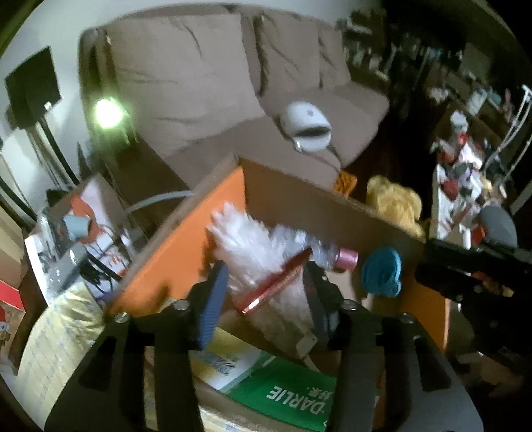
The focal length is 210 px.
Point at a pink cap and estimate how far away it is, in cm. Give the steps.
Position in the image: (345, 259)
Edges: (344, 271), (349, 249)
Apparent size = √((349 − 344)² + (271 − 249)²) = 23 px
Physical size ≈ 3.0 cm
Depth = focal length × physical size / apparent size = 210 × 3.0 / 23 = 27.4 cm
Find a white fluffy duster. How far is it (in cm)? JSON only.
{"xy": [246, 242], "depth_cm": 22.0}
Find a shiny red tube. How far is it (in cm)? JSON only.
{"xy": [275, 282], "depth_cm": 19.7}
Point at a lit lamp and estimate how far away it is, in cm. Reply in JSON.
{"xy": [106, 112], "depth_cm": 28.8}
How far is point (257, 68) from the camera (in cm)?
81.1
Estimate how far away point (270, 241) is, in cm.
23.4
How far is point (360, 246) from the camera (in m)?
0.260
